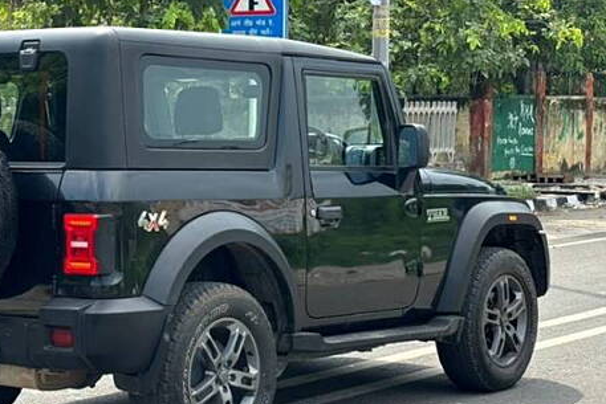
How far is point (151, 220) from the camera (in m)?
6.14
